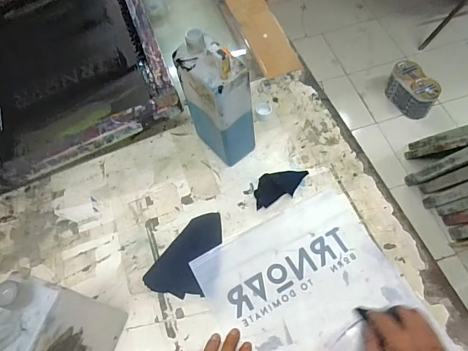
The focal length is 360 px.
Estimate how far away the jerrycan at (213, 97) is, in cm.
52.7
